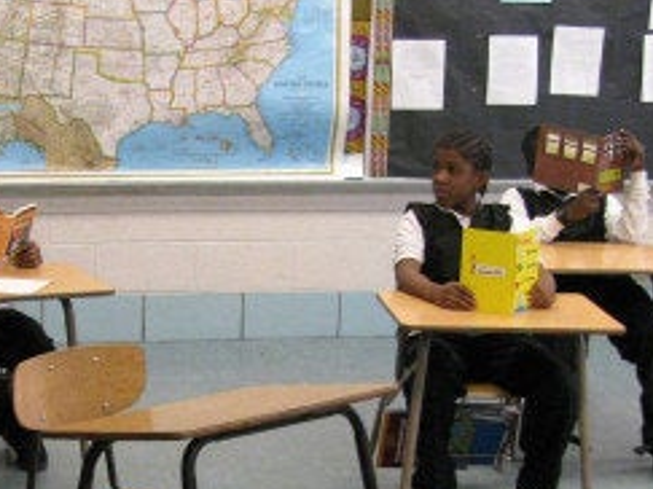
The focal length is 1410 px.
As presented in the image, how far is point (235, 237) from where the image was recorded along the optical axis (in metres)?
6.20

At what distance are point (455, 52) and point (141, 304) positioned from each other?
5.80 feet

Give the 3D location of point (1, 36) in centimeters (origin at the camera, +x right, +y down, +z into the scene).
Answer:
(-133, -86, 570)

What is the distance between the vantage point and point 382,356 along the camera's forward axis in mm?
6099

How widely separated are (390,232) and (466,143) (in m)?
1.99

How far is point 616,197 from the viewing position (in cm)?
515

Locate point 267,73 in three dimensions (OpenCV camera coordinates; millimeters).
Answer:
(-255, -733, 6056)

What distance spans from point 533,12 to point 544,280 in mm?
2381

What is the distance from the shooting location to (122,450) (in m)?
4.78

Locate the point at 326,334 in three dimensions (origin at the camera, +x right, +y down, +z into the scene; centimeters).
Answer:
(0, 41, 638)

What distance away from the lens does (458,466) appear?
4397mm

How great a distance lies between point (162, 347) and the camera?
6058mm

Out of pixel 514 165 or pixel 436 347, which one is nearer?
pixel 436 347

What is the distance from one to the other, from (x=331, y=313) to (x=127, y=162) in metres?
1.16

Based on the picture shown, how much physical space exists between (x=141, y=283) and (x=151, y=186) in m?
0.44

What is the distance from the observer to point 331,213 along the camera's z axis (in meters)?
6.30

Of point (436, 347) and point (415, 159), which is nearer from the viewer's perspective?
point (436, 347)

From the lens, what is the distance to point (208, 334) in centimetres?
623

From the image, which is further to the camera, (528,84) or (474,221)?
(528,84)

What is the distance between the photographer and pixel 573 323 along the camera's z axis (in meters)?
4.02

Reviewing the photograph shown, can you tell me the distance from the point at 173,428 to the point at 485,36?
3.89 meters
